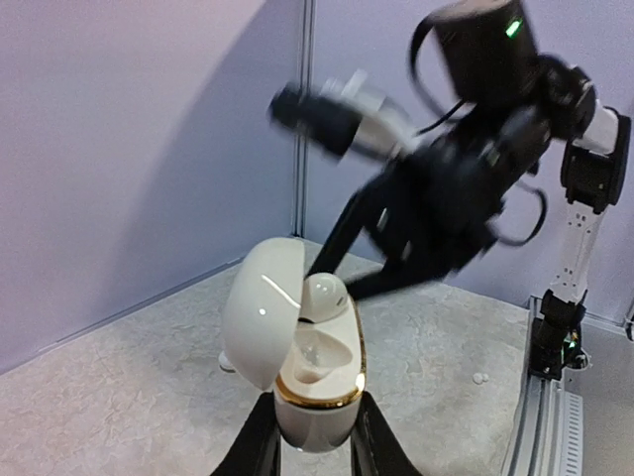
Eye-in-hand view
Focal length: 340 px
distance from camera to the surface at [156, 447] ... 34.9 cm
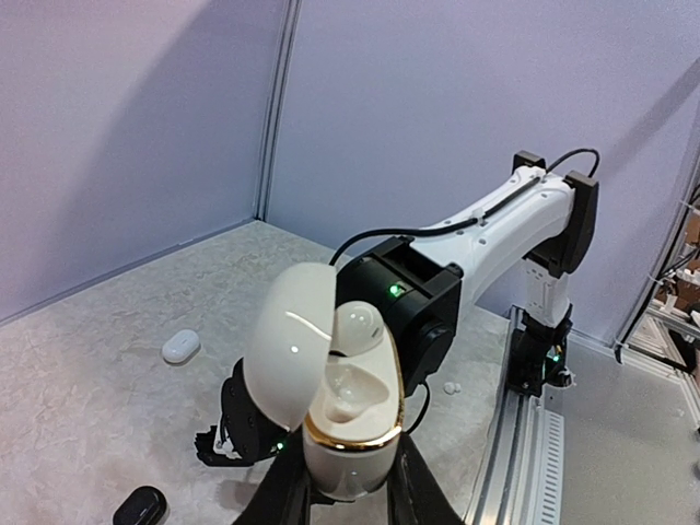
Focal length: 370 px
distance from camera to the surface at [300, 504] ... 7.4 cm
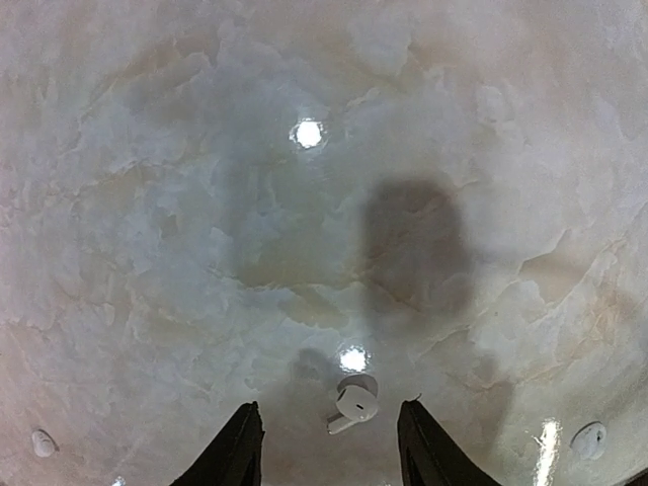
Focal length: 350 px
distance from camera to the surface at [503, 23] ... 11.5 cm
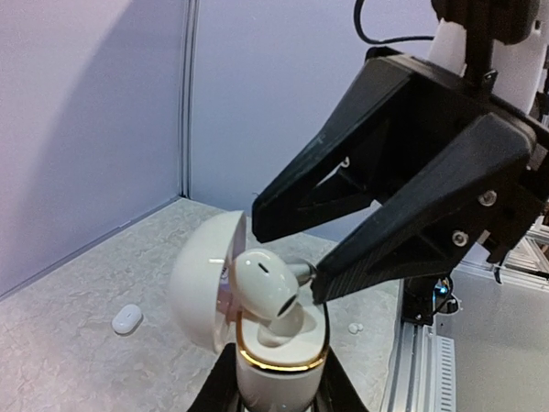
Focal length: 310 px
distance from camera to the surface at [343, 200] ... 12.0 cm
